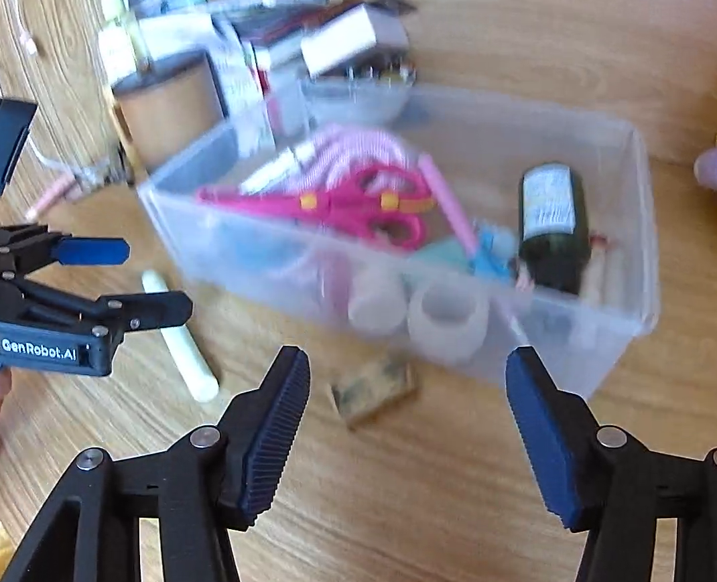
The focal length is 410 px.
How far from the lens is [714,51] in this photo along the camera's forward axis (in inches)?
7.64

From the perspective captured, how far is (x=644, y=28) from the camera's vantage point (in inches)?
8.66

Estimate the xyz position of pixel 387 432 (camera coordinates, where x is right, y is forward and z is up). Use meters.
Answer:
(0.012, 0.182, -0.065)

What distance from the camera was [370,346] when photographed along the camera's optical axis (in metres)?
0.215

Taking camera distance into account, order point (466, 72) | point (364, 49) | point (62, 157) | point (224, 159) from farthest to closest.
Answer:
1. point (62, 157)
2. point (466, 72)
3. point (364, 49)
4. point (224, 159)

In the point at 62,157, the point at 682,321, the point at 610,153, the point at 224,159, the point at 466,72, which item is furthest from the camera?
the point at 62,157

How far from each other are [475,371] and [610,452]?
0.397ft

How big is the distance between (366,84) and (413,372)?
0.200 meters

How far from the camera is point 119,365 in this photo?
0.749 ft

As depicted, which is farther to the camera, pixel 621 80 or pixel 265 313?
pixel 621 80

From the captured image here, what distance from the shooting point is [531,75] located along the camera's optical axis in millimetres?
306

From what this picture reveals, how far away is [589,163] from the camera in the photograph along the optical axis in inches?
8.92

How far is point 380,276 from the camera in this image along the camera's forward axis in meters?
0.161

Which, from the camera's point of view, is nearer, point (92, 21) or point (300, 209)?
point (300, 209)

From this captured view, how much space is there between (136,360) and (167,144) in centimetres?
18.4

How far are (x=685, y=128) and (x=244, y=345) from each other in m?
0.385

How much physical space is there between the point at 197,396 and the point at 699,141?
428 millimetres

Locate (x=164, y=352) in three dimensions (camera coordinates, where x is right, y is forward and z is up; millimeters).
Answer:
(-118, 231, -39)

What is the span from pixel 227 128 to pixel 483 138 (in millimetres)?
172

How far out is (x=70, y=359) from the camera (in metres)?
0.135

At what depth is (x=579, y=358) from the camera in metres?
0.143

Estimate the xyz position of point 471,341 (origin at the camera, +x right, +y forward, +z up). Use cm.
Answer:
(4.7, 16.8, -2.2)

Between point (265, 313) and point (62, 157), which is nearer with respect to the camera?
point (265, 313)
